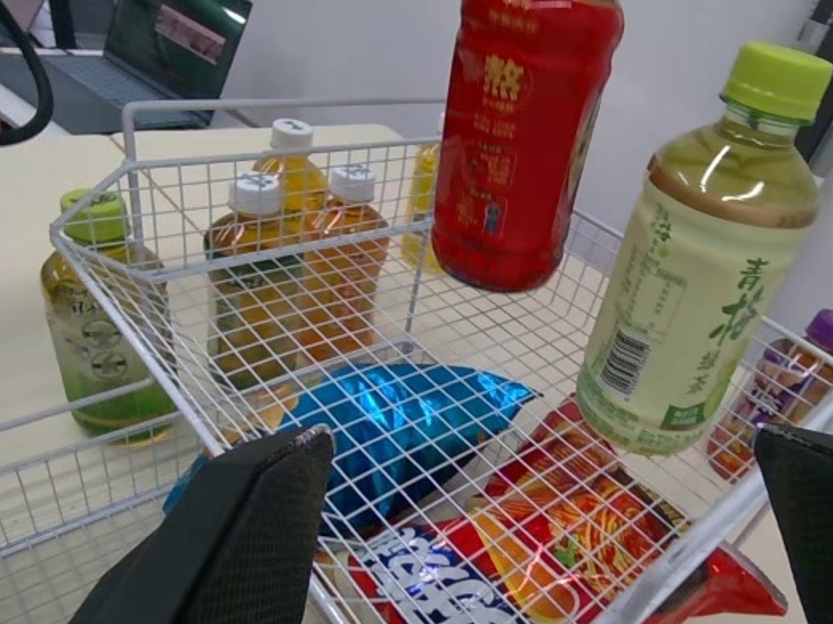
Estimate the camera-relative 3D coordinates of the purple-capped bottle. Units: cm. Axes: x forward, y left, z up. Answer: (46.1, -21.7, 0.3)
